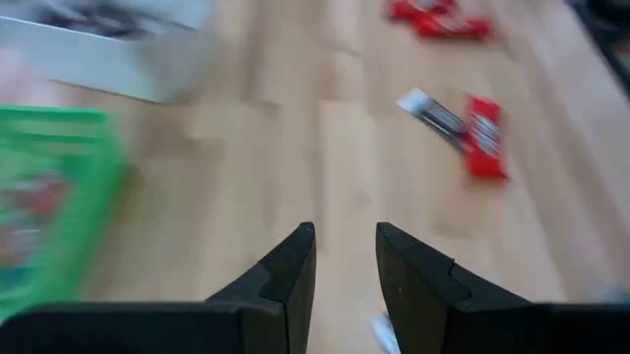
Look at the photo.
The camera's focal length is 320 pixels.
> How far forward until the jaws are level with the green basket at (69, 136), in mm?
Estimated 164 millimeters.
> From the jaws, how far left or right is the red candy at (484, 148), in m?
0.138 meters to the right to line up with the red candy at (484, 148).
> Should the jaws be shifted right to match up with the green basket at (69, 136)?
No.
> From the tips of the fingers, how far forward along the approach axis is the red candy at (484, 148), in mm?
178 millimeters.
